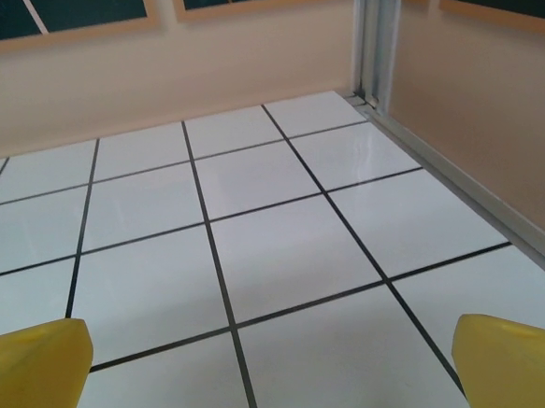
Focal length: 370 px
**Does the spot at x=395, y=14 lie beyond 80 centimetres of the camera? Reply YES or NO.**
NO.

**Which is closest to the camera between the spot at x=396, y=402 and the spot at x=504, y=209?**
The spot at x=396, y=402.

**Distance between the spot at x=395, y=14 and the spot at x=165, y=389 please
Give it in cm.**
45.6 centimetres.

**Could you work out the distance between the spot at x=504, y=209 and the spot at x=215, y=280? Give it in cm.**
21.8 centimetres.

**Is it the spot at x=165, y=389 or the spot at x=371, y=7 that's closer to the camera?**
The spot at x=165, y=389.

